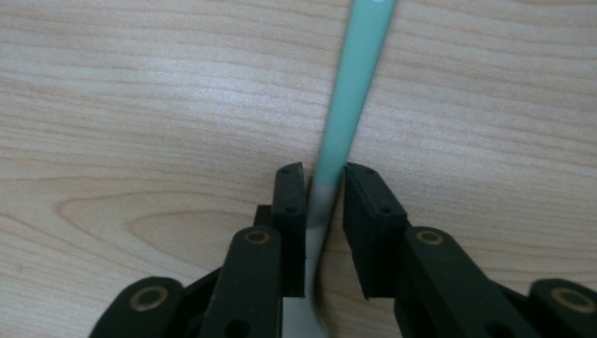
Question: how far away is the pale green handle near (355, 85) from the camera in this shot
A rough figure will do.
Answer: About 11 centimeters.

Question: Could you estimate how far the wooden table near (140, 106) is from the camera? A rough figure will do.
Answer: About 11 centimeters.

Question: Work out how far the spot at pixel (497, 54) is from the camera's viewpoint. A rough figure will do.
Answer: About 11 centimeters.

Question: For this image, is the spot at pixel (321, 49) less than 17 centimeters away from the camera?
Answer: Yes.

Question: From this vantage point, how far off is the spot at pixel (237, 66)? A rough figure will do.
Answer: About 11 centimeters.

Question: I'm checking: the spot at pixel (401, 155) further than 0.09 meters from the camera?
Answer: Yes.

